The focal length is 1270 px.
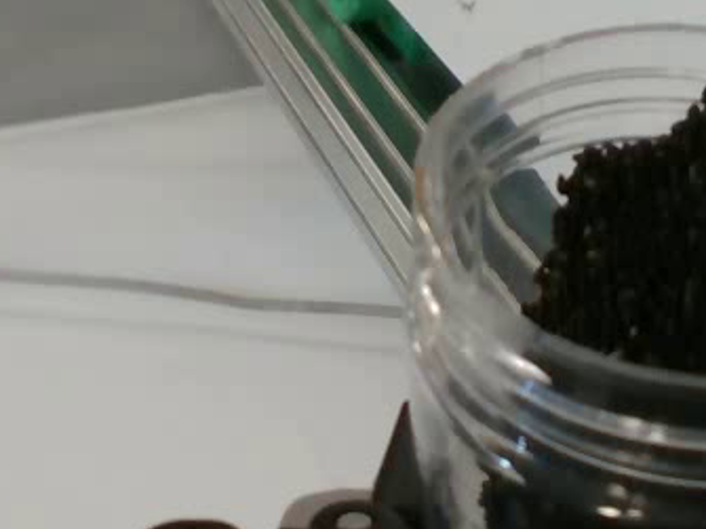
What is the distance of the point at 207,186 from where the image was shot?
34.71 inches

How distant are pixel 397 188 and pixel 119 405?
0.671ft

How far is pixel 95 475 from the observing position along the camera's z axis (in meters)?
0.691

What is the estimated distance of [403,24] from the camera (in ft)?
2.913

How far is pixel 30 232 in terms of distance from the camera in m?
0.834

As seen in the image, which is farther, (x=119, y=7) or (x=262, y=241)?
(x=119, y=7)

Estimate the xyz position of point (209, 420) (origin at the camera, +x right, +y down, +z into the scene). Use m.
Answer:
(-0.081, 0.088, 0.724)

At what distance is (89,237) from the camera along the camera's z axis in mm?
835

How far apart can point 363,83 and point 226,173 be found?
0.121 m

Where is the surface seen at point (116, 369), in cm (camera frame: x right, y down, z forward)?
(-13.8, 6.2, 75.0)

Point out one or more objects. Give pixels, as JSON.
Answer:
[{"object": "jar", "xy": [700, 296]}]

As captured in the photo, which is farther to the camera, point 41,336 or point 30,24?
point 30,24

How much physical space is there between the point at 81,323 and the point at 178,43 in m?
0.316

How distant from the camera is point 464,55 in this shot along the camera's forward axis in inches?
23.63

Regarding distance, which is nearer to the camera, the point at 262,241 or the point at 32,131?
the point at 262,241

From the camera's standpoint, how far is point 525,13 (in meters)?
0.539

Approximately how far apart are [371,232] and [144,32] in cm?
32.8

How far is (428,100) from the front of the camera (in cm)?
84.3
